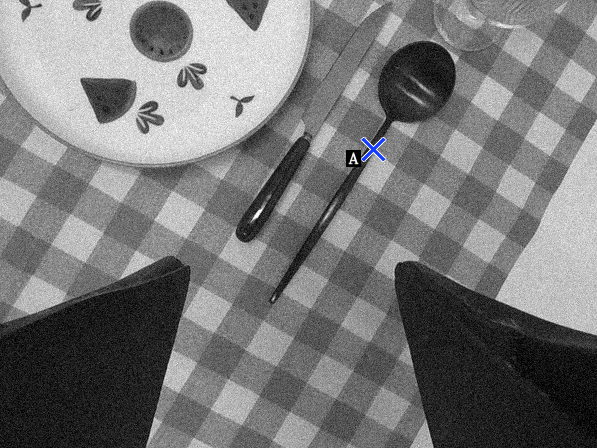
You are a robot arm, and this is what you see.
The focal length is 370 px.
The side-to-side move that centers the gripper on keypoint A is 56 mm to the right.
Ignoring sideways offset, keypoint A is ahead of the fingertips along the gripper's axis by 121 mm.
